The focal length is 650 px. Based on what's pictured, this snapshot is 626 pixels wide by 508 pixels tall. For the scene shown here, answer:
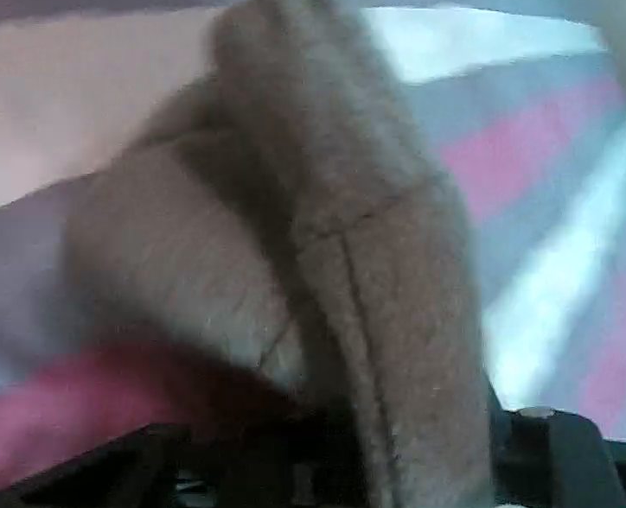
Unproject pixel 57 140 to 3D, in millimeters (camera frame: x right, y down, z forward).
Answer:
(-74, -31, 171)

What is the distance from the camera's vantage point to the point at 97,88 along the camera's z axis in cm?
18.6

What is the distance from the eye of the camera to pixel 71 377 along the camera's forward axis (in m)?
0.153

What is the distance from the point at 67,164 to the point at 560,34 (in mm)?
743

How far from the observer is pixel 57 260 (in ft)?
0.526

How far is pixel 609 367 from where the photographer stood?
0.473 m

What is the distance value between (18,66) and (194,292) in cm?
10.0

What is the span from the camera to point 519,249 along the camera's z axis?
40.4 cm

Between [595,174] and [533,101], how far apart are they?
15.2 cm

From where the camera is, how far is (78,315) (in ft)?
0.527

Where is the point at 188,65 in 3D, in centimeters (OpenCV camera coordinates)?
(-4.6, -6.7, 22.0)

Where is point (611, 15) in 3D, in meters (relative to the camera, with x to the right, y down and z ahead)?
(0.759, -0.629, 1.454)

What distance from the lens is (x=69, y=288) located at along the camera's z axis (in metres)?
0.161

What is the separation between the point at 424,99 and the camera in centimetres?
36.7

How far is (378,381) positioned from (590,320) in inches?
16.89

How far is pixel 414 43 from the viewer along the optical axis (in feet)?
1.252
